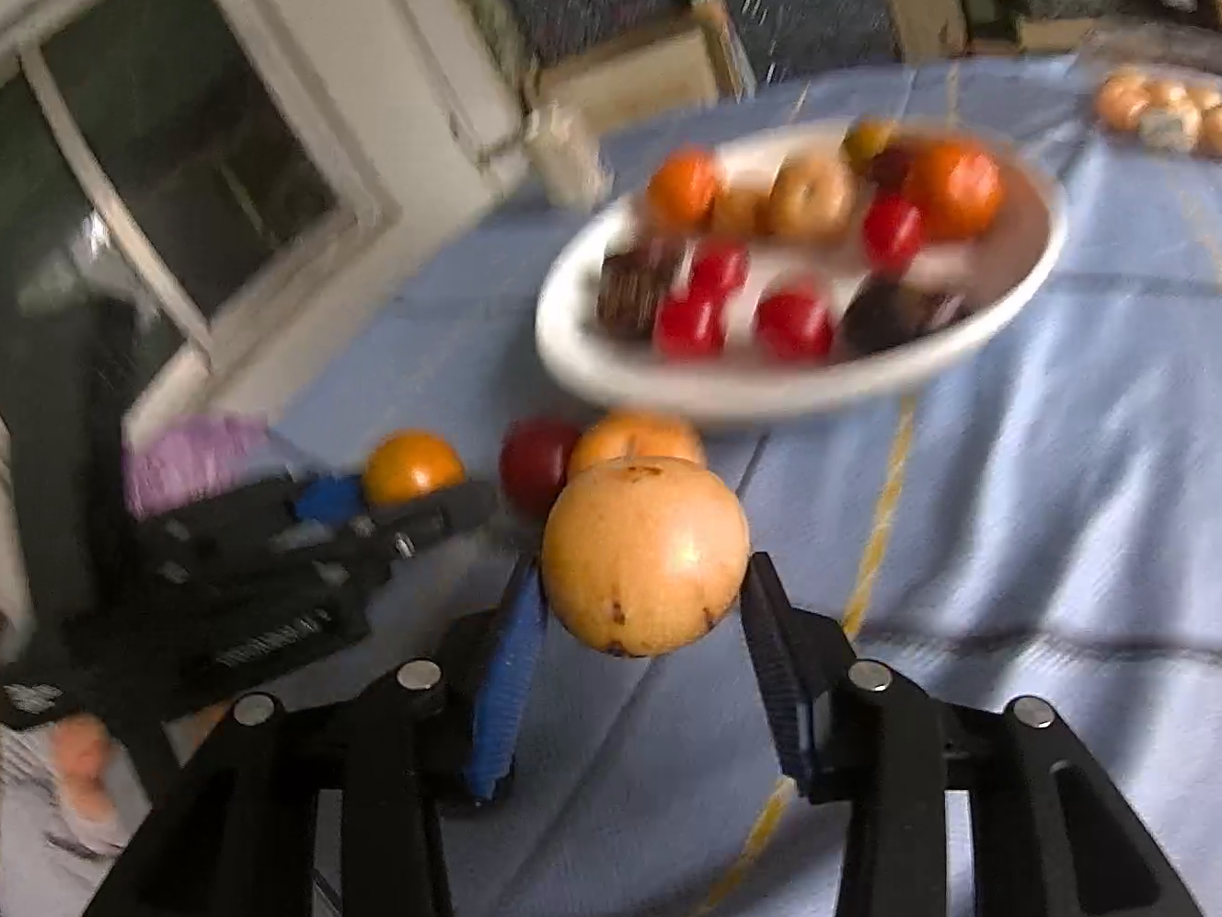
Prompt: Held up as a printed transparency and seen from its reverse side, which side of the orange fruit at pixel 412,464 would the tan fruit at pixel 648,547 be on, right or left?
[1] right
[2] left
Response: [2]

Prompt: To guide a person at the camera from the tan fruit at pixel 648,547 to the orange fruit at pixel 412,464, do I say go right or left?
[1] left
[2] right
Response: [1]

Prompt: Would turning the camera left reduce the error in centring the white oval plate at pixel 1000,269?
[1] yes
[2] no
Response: [2]

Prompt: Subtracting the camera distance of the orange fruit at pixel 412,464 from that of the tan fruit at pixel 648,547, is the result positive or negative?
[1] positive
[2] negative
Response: [2]

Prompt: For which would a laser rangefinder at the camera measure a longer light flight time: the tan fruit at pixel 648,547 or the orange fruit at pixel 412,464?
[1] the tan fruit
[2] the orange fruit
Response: [2]

